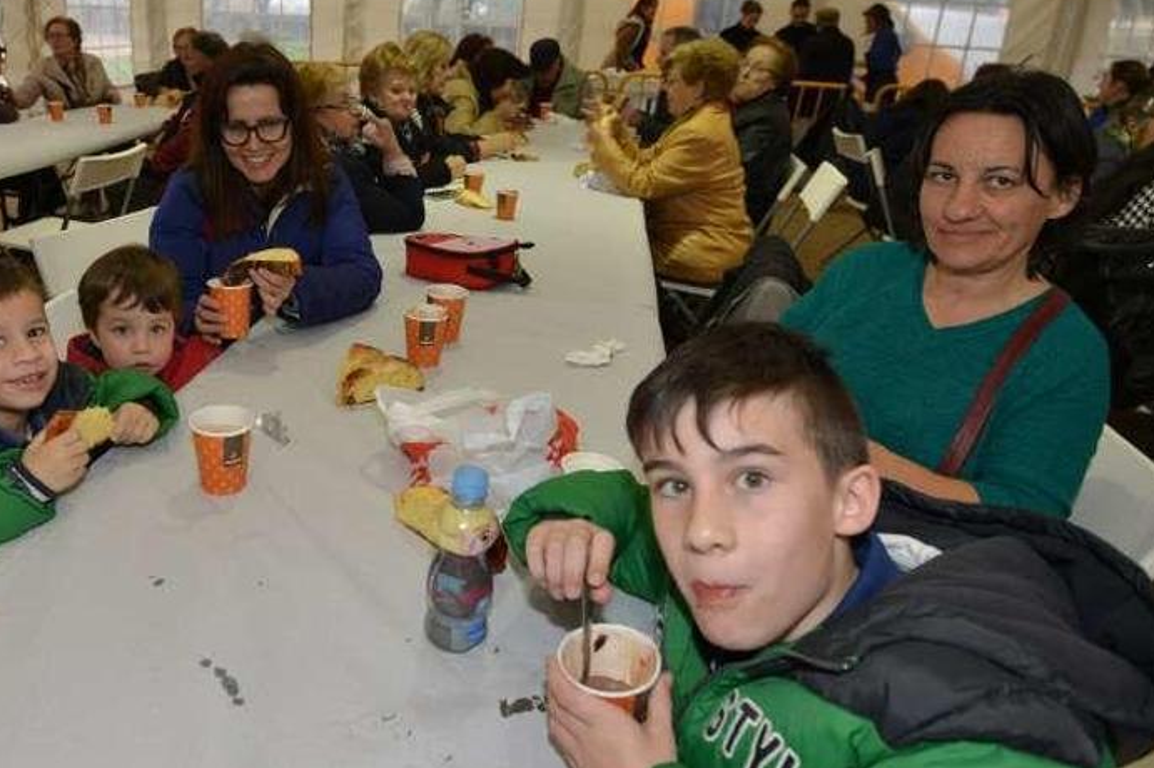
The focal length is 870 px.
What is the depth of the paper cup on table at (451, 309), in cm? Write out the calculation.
Edges: (447, 283), (447, 346)
Physical size ≈ 16.1 cm
Size in pixels = 346 - 283 = 63 px
Depth = focal length · physical size / size in pixels = 870 · 16.1 / 63 = 222.3 cm
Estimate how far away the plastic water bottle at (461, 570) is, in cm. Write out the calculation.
Edges: (474, 465), (453, 653)
Physical size ≈ 26.2 cm
Size in pixels = √((474 - 453)² + (653 - 465)²) = 189 px
Depth = focal length · physical size / size in pixels = 870 · 26.2 / 189 = 120.6 cm
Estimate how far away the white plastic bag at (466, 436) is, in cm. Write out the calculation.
Edges: (385, 432), (580, 442)
Physical size ≈ 37.1 cm
Size in pixels = √((580 - 385)² + (442 - 432)²) = 195 px
Depth = focal length · physical size / size in pixels = 870 · 37.1 / 195 = 165.5 cm
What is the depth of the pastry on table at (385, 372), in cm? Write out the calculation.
Edges: (337, 376), (425, 376)
Physical size ≈ 19.4 cm
Size in pixels = 425 - 337 = 88 px
Depth = focal length · physical size / size in pixels = 870 · 19.4 / 88 = 191.8 cm
